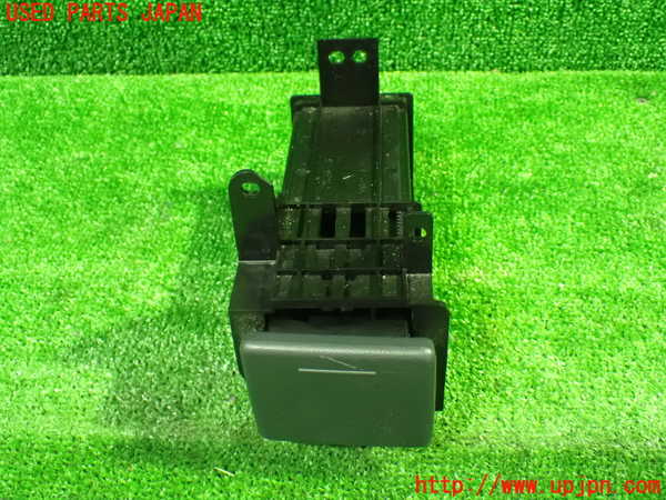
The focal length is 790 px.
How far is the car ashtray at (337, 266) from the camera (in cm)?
50.3
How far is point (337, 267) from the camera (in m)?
0.44
